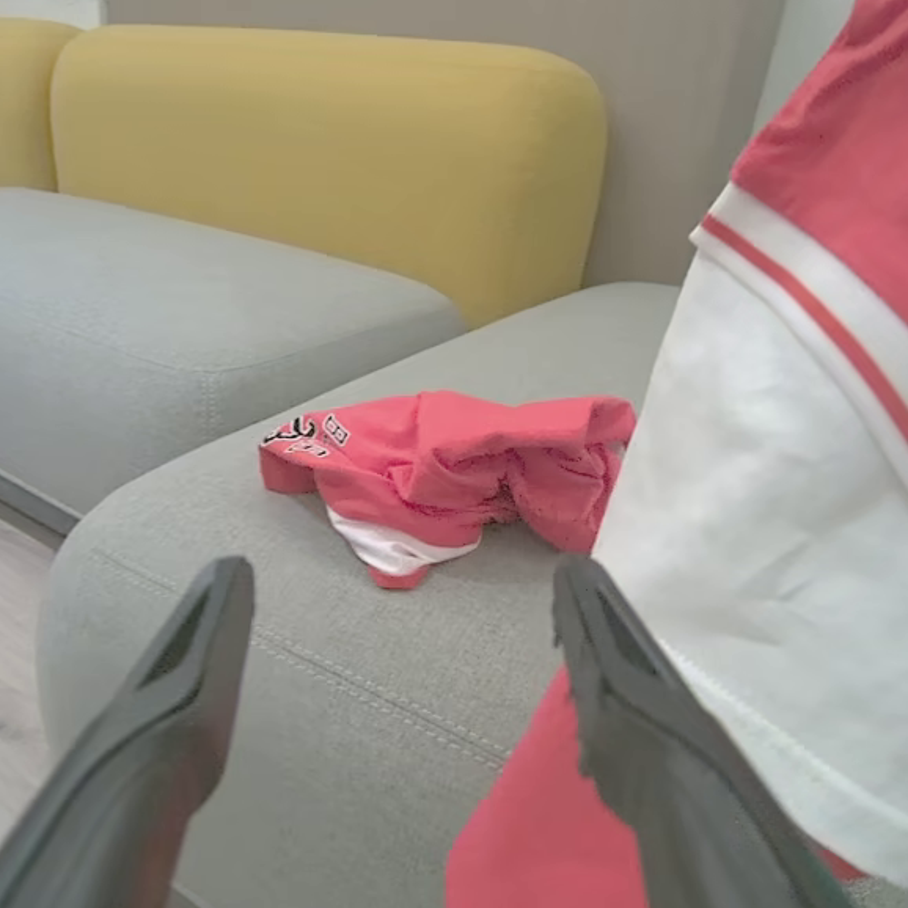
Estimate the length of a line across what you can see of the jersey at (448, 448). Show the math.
True size ≈ 9.6 cm
Endpoints: (438, 391), (468, 551)
Size in pixels = √((468 - 438)² + (551 - 391)²) = 163 px
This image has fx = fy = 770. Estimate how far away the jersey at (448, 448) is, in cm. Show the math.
Depth = focal length · true size / size in pixels = 770 · 9.6 / 163 = 45.3 cm
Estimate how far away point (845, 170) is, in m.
0.18
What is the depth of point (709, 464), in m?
0.20
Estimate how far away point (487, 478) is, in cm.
42.6
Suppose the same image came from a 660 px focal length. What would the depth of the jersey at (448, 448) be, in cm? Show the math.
Depth = focal length · true size / size in pixels = 660 · 9.6 / 163 = 38.9 cm
